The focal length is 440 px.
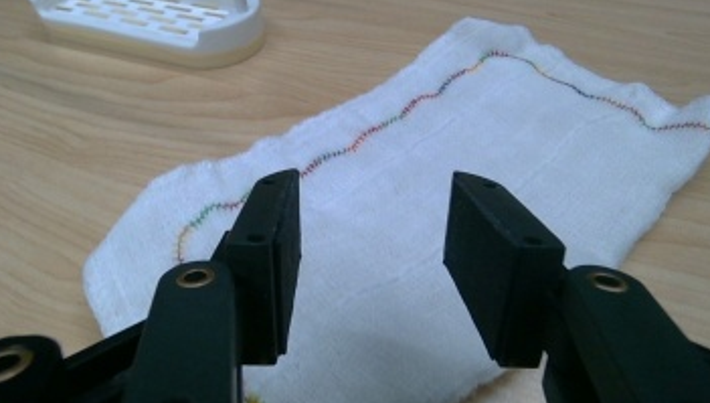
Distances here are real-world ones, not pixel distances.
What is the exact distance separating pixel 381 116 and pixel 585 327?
174 millimetres

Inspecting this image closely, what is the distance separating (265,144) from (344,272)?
0.08m

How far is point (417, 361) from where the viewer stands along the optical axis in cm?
14.2

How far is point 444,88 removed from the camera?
239 millimetres

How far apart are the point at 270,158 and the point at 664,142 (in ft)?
0.63

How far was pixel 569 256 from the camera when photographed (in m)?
0.17

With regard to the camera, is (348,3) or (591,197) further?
(348,3)

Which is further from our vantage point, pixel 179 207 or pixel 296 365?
pixel 179 207

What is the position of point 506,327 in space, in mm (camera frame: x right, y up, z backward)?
(25, -21, -75)

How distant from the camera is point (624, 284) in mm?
67

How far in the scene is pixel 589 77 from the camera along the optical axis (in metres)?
0.25

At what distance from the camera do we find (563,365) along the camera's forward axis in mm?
67

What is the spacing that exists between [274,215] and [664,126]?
0.754 ft

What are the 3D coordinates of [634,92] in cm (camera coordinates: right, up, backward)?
(15.2, 6.0, -24.2)

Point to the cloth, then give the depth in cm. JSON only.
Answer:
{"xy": [518, 163], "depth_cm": 20.3}

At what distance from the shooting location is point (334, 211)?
0.587 feet

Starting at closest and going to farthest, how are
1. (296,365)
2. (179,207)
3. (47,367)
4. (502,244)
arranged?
1. (47,367)
2. (502,244)
3. (296,365)
4. (179,207)

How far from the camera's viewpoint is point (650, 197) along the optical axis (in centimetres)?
19.6
